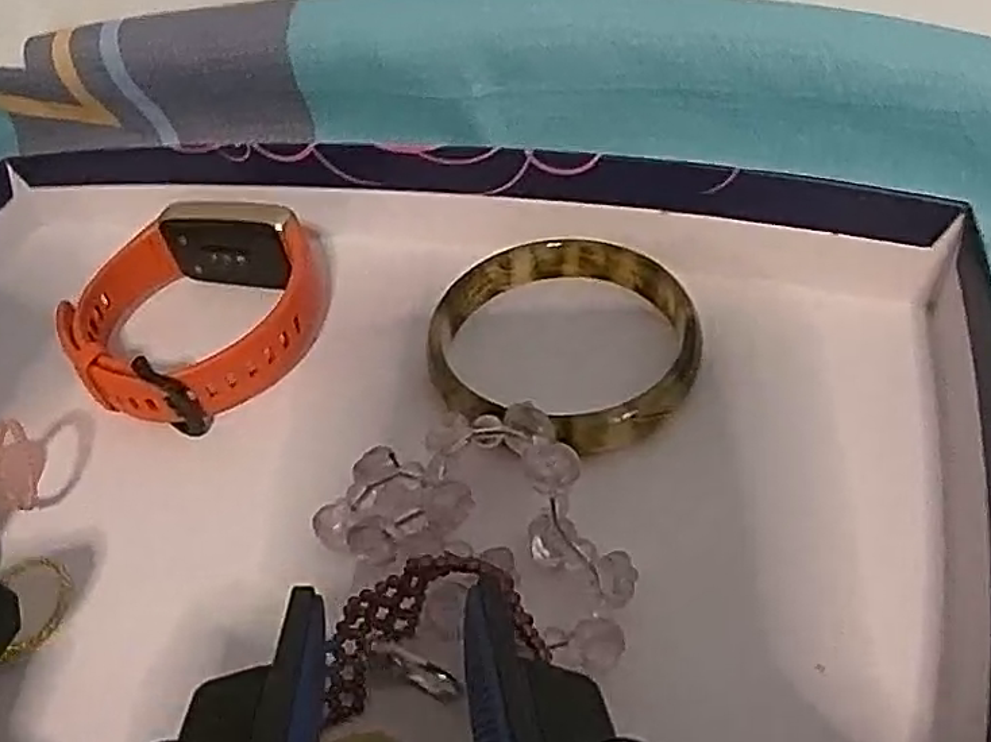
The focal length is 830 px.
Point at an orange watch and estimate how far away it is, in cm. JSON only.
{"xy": [216, 244], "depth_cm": 21.5}
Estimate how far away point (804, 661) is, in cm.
12.7
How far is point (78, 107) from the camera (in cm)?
32.7
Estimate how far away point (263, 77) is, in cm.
27.9
